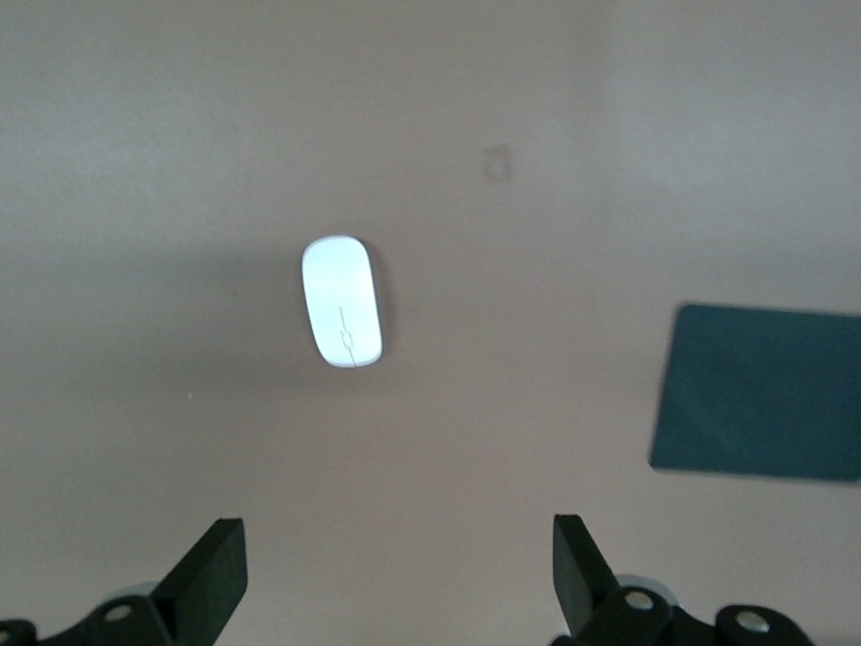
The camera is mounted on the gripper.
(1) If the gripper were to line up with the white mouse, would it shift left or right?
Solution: left
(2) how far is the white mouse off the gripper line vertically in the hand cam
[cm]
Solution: 9.3 up
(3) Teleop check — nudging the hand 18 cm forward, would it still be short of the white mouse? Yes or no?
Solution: Yes
